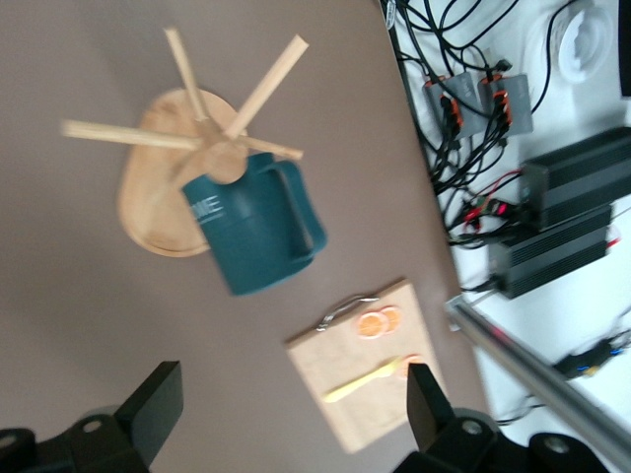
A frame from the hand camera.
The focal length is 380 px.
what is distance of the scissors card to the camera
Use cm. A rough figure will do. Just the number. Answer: no scissors card in view
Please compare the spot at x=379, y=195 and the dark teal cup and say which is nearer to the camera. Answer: dark teal cup
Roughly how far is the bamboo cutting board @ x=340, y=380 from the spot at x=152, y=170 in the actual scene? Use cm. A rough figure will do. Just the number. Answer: 48
